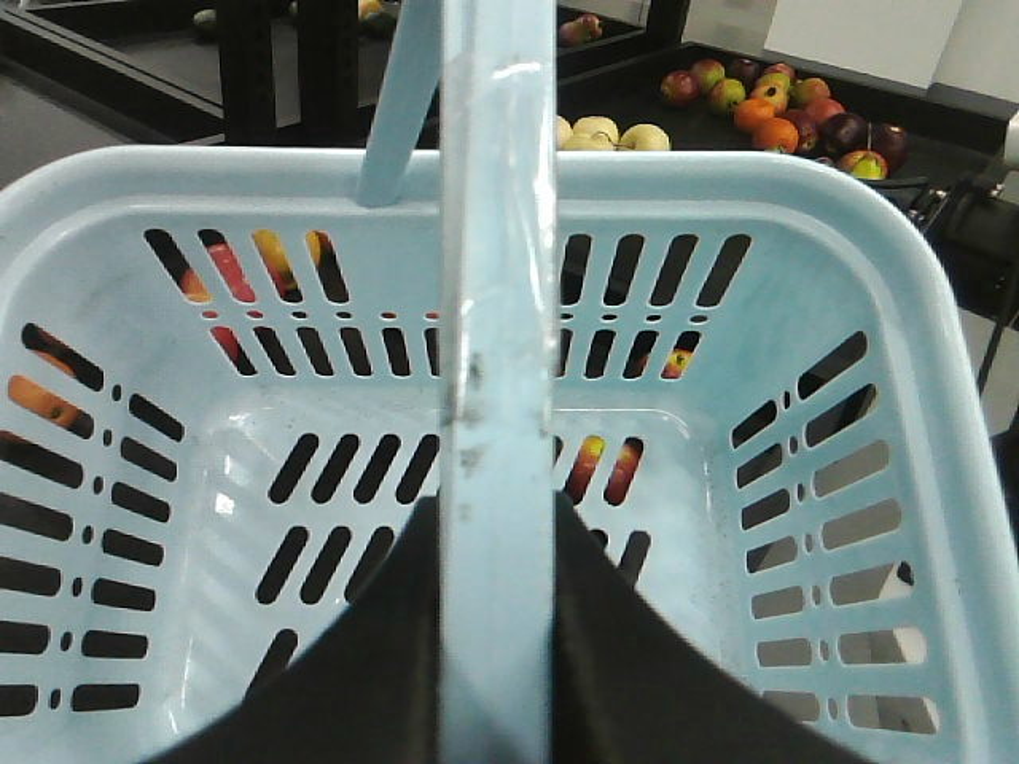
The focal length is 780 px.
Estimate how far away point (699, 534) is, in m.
0.32
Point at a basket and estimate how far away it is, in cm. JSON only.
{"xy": [808, 521], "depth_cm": 26.0}
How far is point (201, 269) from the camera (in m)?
0.26
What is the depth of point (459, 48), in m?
0.10
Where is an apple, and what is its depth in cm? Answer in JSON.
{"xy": [642, 136], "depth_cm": 120.4}
